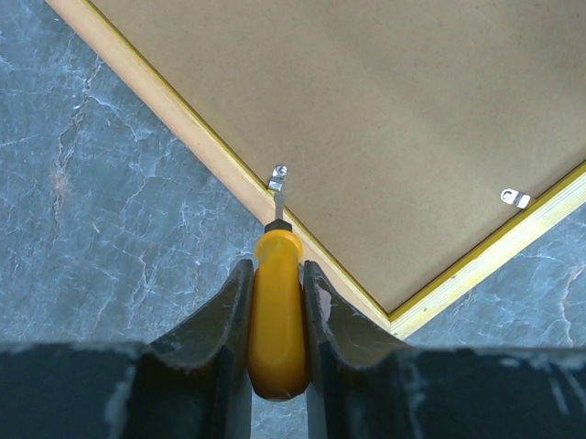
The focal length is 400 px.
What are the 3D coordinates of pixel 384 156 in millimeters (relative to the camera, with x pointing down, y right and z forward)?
(-37, 54, 235)

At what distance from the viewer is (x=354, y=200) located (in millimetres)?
242

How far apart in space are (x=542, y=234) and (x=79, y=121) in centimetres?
30.3

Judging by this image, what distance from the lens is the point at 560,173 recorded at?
0.764 ft

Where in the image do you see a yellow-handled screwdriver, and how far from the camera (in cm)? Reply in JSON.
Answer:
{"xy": [277, 311], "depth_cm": 11.4}

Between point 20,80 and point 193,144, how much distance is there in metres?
0.122

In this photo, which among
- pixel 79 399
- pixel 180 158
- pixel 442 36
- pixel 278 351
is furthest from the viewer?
pixel 180 158

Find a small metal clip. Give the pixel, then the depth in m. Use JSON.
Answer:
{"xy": [278, 177], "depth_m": 0.240}

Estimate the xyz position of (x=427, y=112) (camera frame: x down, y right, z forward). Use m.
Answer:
(-0.061, 0.077, 0.228)

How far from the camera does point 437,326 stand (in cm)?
27.0

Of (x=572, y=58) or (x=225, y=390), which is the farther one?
(x=572, y=58)

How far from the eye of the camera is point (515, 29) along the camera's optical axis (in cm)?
21.6

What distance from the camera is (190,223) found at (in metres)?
0.260

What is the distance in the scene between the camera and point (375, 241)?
0.248 meters

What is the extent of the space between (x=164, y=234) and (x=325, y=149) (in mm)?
120

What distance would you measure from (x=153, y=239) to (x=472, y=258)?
0.204 metres

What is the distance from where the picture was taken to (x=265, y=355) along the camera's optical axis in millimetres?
100

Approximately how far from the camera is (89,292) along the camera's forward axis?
0.274 metres

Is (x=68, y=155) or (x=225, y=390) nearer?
(x=225, y=390)
